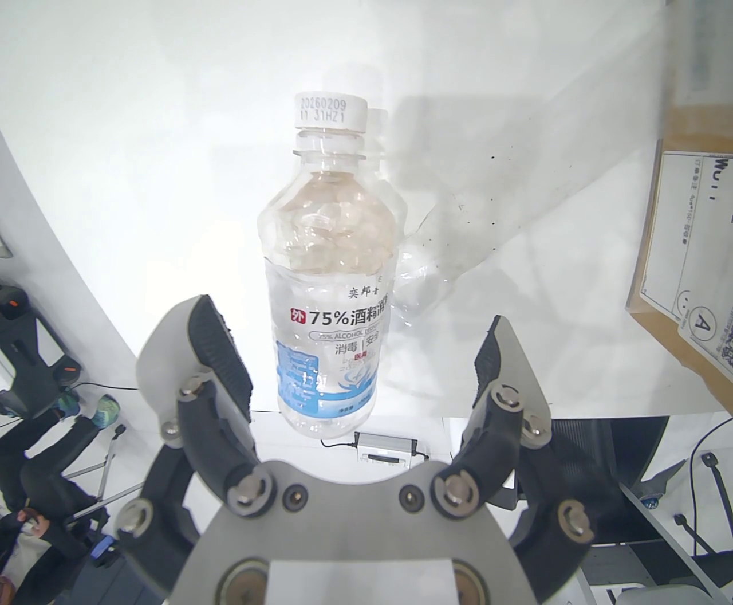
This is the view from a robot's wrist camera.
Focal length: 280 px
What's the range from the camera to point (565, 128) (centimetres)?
11.9 cm

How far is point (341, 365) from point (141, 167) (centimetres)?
17.5 cm

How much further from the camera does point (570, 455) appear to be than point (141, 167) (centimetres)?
44.2 cm

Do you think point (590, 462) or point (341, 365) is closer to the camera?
point (341, 365)

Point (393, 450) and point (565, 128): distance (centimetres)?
124.9 cm

